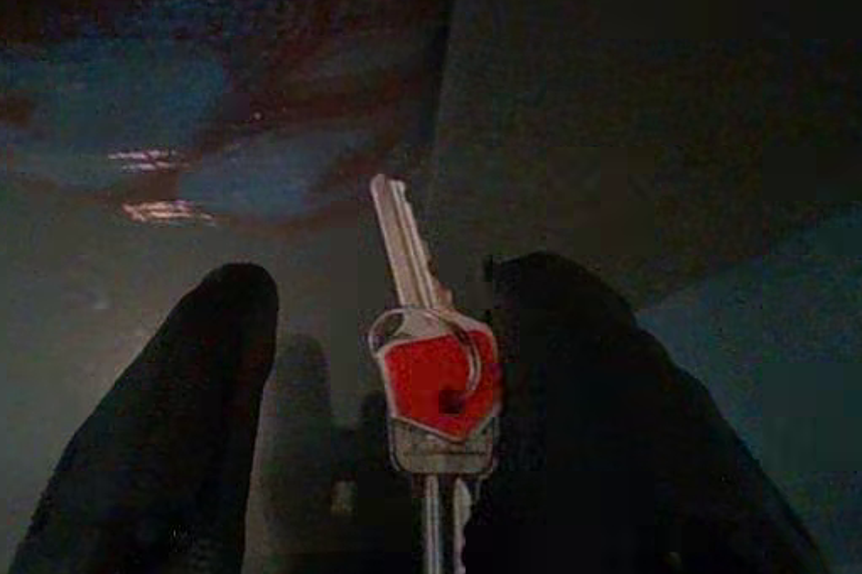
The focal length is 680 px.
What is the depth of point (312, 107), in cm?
16.7
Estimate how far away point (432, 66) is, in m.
0.17
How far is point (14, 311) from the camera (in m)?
0.14
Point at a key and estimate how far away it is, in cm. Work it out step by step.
Pixel: (441, 443)
Endpoints: (388, 410), (499, 389)
Size in pixels = √((499 − 388)² + (410 − 389)²) = 113 px
True size ≈ 1.7 cm
Depth = focal length × true size / size in pixels = 680 × 1.7 / 113 = 10.2 cm
